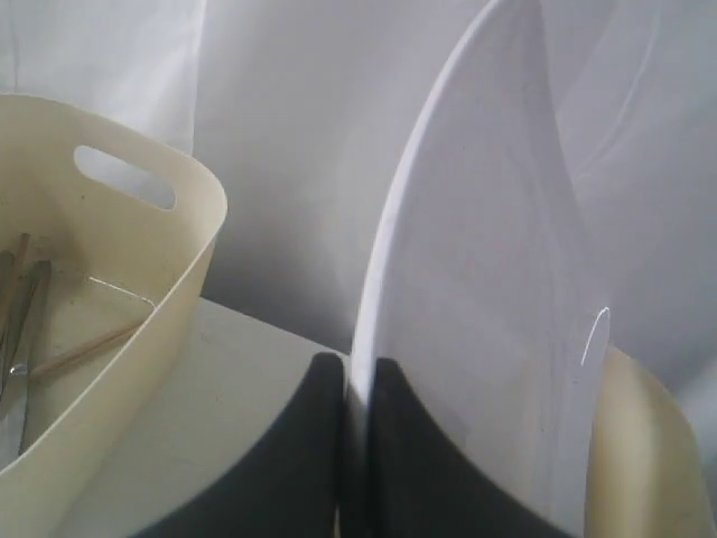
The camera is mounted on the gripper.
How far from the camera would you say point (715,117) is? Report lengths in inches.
Roughly 13.9 inches from the viewpoint.

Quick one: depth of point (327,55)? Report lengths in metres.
It's about 0.385 metres away.

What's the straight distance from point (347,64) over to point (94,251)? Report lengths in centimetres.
I'd say 24.8 centimetres.

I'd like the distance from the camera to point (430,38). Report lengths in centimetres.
About 36.0 centimetres.

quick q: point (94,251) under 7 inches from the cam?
No

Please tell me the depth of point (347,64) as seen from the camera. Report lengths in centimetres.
Close to 38.6 centimetres.

